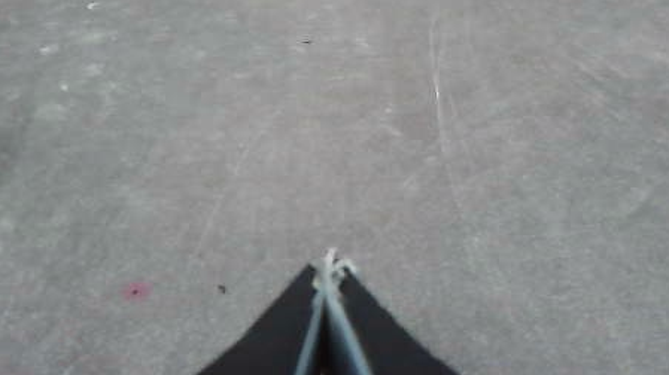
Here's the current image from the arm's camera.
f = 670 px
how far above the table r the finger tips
11.4 cm

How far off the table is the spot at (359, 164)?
0.0 cm

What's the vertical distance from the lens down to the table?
21.0 cm

